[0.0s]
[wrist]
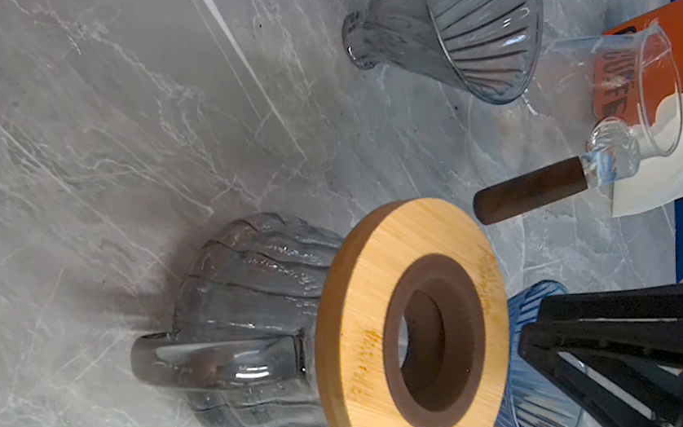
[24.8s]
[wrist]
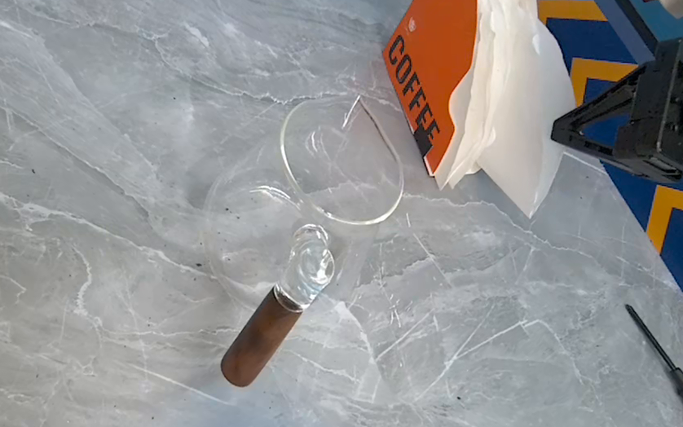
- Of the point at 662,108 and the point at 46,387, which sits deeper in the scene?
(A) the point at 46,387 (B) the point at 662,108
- B
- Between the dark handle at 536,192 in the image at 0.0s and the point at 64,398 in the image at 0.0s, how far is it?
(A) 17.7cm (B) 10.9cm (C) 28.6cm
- C
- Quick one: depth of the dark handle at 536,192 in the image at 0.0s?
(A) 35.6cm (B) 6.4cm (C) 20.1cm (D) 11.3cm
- A
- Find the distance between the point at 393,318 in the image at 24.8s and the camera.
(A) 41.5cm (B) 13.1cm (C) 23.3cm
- A
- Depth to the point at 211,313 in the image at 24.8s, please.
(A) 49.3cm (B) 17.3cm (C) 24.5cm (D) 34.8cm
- D
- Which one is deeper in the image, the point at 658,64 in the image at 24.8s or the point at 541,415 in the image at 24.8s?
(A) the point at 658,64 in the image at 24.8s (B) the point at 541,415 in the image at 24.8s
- B
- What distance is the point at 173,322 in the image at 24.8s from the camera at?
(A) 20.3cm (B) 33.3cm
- B
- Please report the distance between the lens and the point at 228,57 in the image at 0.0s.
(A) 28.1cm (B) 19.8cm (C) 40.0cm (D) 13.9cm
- A
